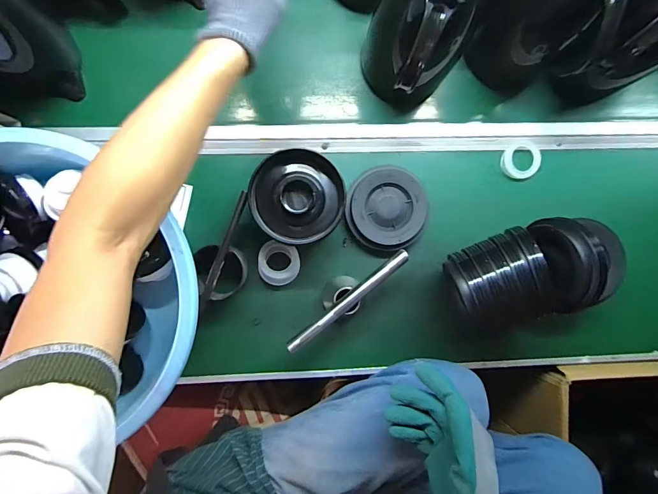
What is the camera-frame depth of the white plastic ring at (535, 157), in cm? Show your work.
Edge pixels: (499, 161), (541, 161)
Actual span across the line of sight ≈ 6.4 cm
Apparent span = 541 - 499 = 42 px
Focal length ≈ 370 px
Distance from the camera = focal length · actual span / apparent span = 370 · 6.4 / 42 = 56.4 cm
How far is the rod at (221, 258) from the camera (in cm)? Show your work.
Edge pixels: (246, 191), (199, 311)
Actual span across the line of sight ≈ 17.0 cm
Apparent span = √((246 - 199)² + (311 - 191)²) = 129 px
Distance from the camera = focal length · actual span / apparent span = 370 · 17.0 / 129 = 48.8 cm
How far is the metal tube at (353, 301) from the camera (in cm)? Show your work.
Edge pixels: (289, 351), (406, 252)
Actual span across the line of sight ≈ 20.7 cm
Apparent span = √((406 - 289)² + (351 - 252)²) = 153 px
Distance from the camera = focal length · actual span / apparent span = 370 · 20.7 / 153 = 50.1 cm
